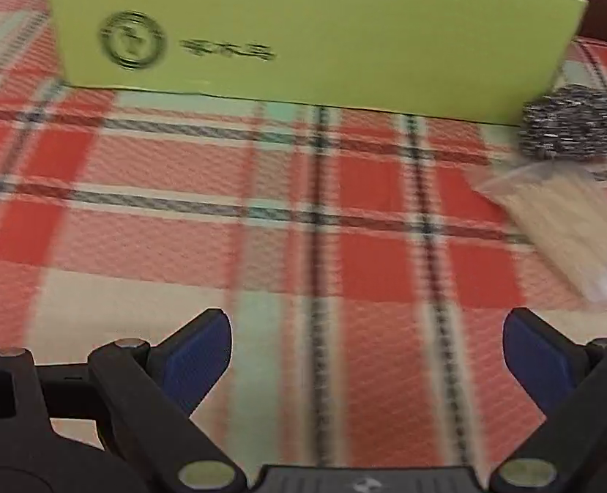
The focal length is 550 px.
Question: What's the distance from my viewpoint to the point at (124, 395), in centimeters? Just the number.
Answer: 8.5

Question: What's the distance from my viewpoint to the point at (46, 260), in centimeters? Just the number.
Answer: 21.3

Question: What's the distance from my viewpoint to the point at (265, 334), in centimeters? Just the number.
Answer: 20.3

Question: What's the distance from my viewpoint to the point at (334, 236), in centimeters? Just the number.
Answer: 23.5

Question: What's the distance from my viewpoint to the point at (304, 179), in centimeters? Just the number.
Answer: 25.4

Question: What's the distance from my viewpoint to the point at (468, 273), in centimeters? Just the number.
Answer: 23.0

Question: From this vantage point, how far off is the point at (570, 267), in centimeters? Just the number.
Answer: 23.3

